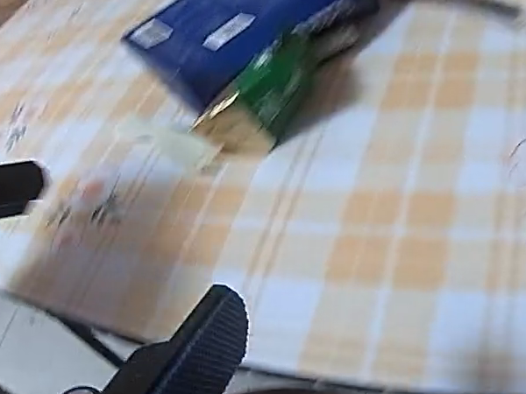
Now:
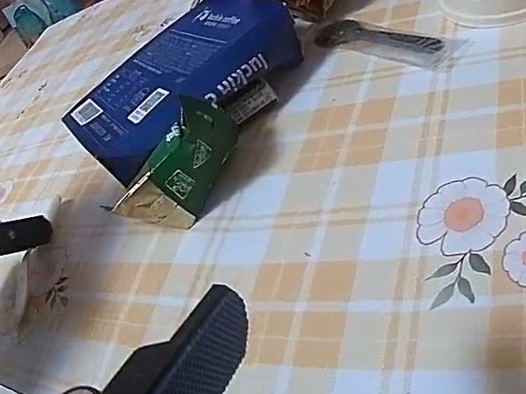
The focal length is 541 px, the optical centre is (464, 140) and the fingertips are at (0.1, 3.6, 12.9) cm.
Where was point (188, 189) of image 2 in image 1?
[276, 114]
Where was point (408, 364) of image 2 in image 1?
[510, 287]
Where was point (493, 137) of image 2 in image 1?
out of view
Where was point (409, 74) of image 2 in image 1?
[491, 33]
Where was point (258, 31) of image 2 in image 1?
out of view
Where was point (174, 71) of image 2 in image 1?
[252, 3]
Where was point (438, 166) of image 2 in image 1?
out of view
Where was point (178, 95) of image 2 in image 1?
[266, 24]
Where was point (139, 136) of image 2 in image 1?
[222, 58]
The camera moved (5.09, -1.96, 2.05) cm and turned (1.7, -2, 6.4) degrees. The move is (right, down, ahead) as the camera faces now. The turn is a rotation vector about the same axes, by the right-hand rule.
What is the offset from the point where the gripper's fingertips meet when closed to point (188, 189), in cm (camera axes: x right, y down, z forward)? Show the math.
In image 1: (276, 114)
Lens distortion: too large to triangulate
Depth: about 24.9 cm
Right of the camera: about -14.0 cm
Down from the camera: about 2.5 cm
From the fingertips = (right, down, depth) - fingertips = (-14.0, 2.5, 24.9) - (0.1, 3.6, 12.9) = (-14.1, -1.1, 12.0) cm
Would the fingertips close on that exact spot? no
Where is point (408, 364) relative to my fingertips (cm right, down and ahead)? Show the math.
In image 1: (510, 287)
Lens distortion: large, but it has little effect on this depth
Without the rotation = (510, 287) rotated by (-1.7, 2, -6.4) degrees = (547, 298)
Parallax in x = 547 - 408 = 139 px
Pixels from centre = 547 - 464 = 83 px
Depth = (focal length * move right - pixels from centre * move ahead) / parallax = (541 * 5.09 - 83 * 2.05) / 139 = (2753.69 - 170.15) / 139 = 2583.54 / 139 = 18.6 cm
Right of the camera: about -2.1 cm
Down from the camera: about 8.2 cm
From the fingertips = (right, down, depth) - fingertips = (-2.1, 8.2, 18.6) - (0.1, 3.6, 12.9) = (-2.2, 4.6, 5.7) cm
Would the fingertips close on that exact spot? no
